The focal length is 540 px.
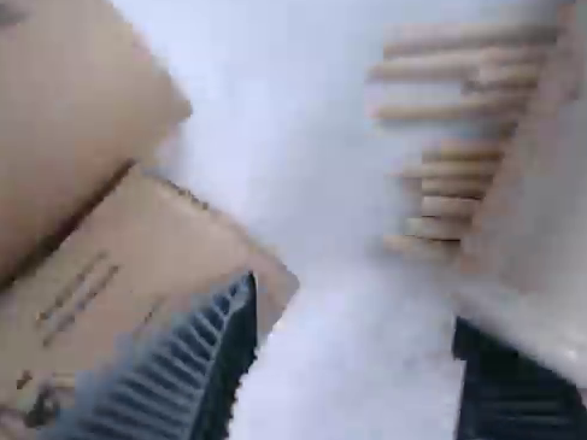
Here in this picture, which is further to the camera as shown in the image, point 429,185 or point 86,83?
point 429,185

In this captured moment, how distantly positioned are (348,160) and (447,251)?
40 mm

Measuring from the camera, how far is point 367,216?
166mm

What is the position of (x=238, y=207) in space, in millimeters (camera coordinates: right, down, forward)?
(-17, -4, 171)

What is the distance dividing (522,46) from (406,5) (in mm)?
35

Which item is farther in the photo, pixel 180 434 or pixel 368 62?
pixel 368 62

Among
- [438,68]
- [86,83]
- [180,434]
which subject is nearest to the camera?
[180,434]

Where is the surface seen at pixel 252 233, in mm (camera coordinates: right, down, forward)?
(-13, 4, 171)

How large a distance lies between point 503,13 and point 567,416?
4.59 inches

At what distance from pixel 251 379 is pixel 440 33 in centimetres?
12.1

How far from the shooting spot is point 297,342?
0.17 m

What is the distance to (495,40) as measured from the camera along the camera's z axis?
15.8 centimetres

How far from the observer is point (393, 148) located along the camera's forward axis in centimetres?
16.4

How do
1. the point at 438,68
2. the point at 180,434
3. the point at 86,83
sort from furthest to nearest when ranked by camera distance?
the point at 438,68, the point at 86,83, the point at 180,434

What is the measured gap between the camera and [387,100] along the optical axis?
16.3 centimetres

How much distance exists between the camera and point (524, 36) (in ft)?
0.51

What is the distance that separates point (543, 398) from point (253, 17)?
5.11 inches

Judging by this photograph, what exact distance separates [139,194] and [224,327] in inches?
1.73

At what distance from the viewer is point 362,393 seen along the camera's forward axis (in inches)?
6.74

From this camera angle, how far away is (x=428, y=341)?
0.548ft

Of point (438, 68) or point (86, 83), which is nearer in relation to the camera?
point (86, 83)

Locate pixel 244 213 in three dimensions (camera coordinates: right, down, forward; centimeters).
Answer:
(-1.6, -0.2, 17.1)

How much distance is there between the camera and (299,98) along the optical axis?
0.544 ft
